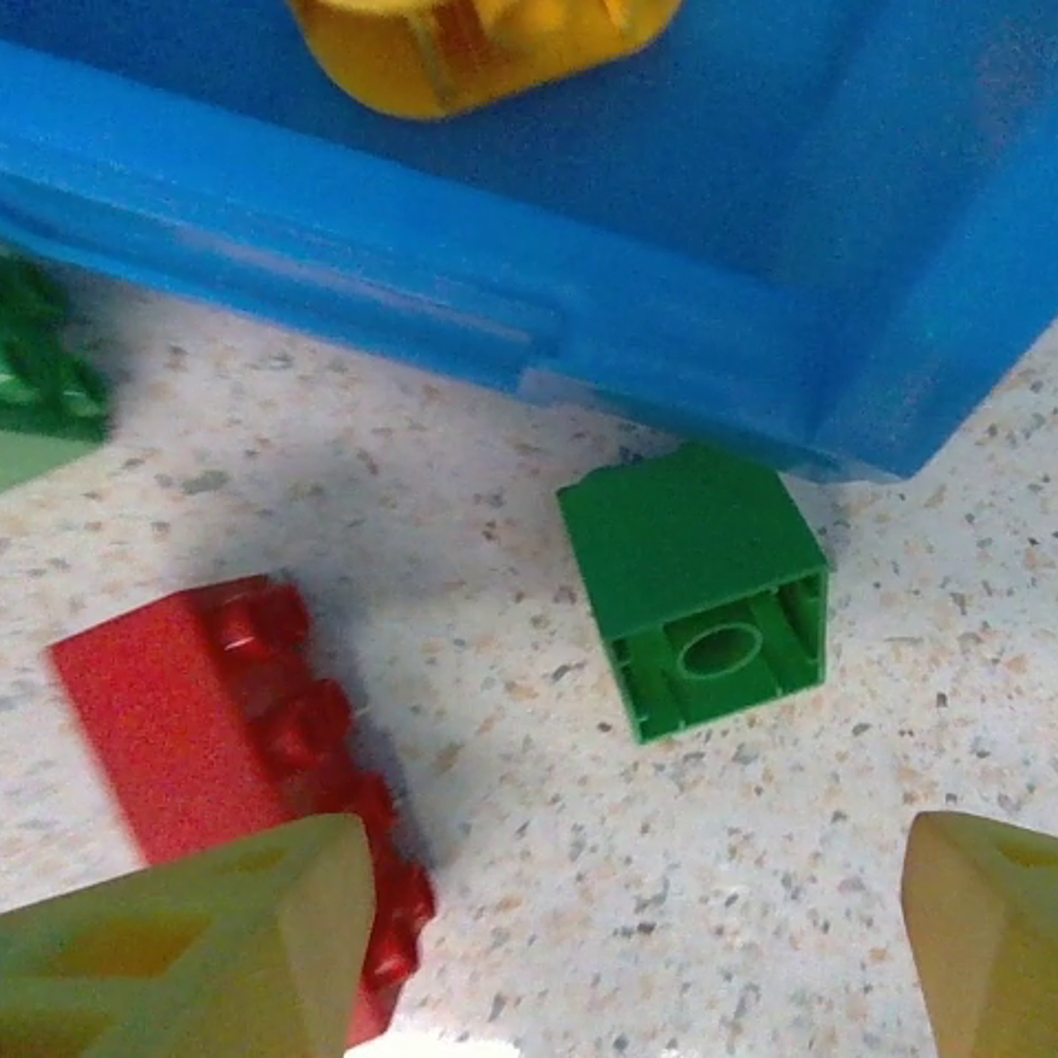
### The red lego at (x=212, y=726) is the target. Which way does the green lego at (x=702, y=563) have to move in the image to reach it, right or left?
left

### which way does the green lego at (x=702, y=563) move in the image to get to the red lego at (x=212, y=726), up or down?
down

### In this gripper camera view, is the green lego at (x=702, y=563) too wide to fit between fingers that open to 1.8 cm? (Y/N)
Y

